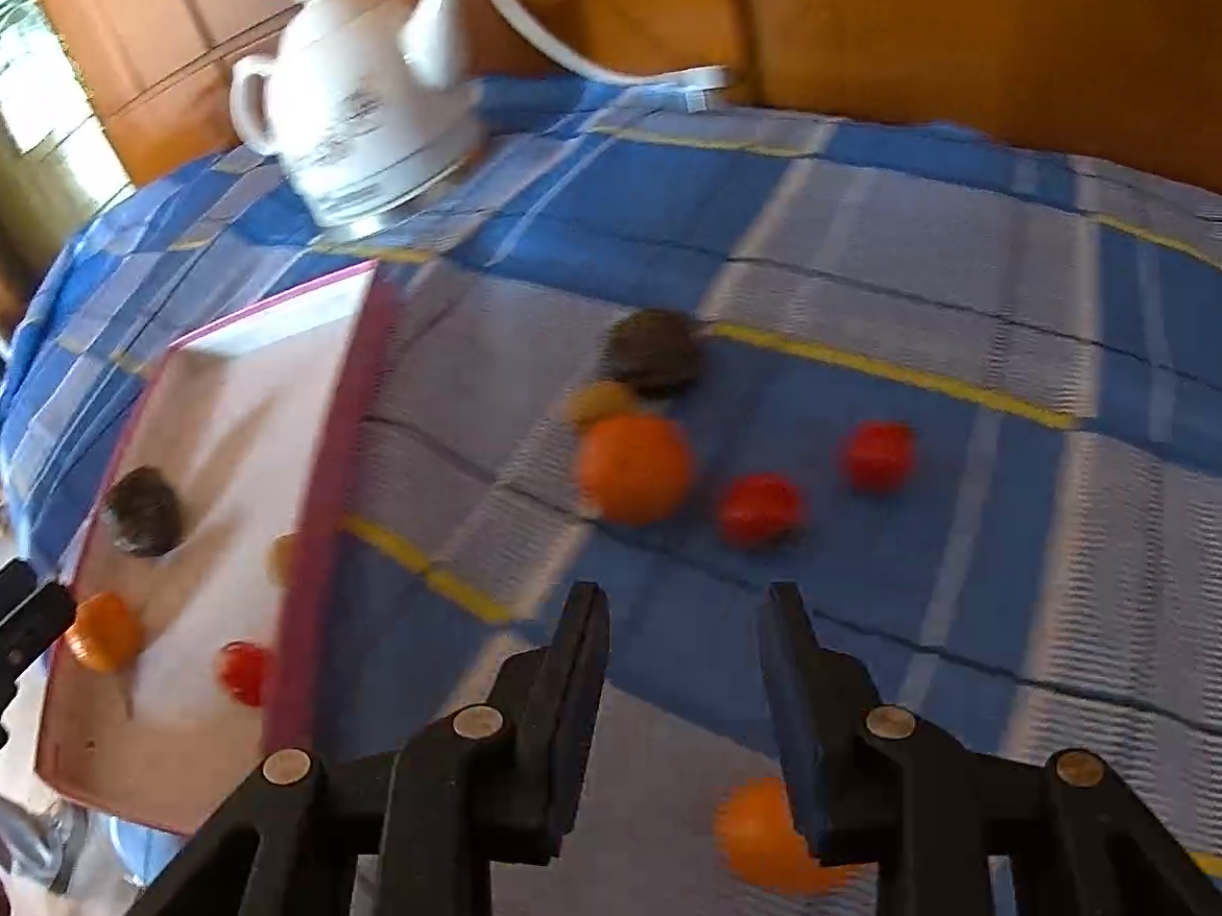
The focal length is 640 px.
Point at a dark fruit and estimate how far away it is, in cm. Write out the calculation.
Position in the image: (652, 354)
Edge pixels: (601, 355), (703, 355)
Apparent size = 703 - 601 = 102 px
Real size ≈ 4.2 cm
Depth = focal length · real size / apparent size = 640 · 4.2 / 102 = 26.4 cm
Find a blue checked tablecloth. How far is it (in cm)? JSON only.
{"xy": [1167, 536], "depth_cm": 18.9}
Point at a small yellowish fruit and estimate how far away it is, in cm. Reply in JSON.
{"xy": [598, 401], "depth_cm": 24.3}
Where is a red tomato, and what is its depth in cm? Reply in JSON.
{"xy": [243, 672], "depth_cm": 18.6}
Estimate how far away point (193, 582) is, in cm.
24.1
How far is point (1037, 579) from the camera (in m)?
0.193
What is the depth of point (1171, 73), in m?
0.270
